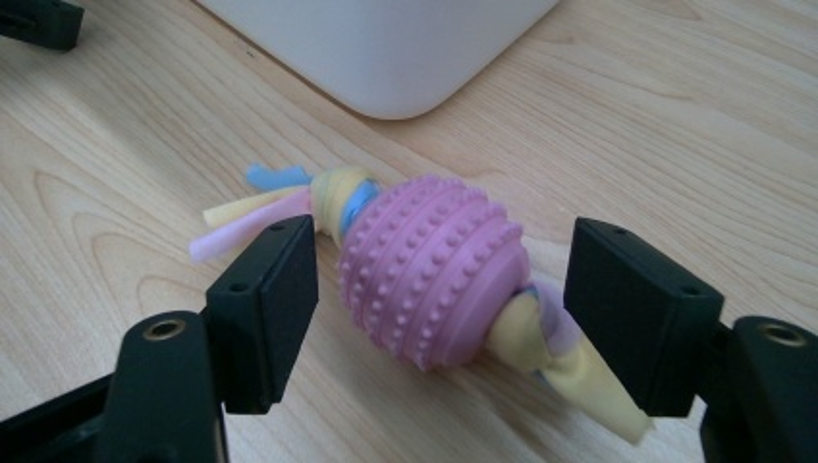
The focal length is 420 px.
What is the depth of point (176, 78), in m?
0.204
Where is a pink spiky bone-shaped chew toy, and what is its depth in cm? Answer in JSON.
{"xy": [440, 298], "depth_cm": 10.2}
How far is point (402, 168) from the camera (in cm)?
18.3
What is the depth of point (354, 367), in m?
0.146
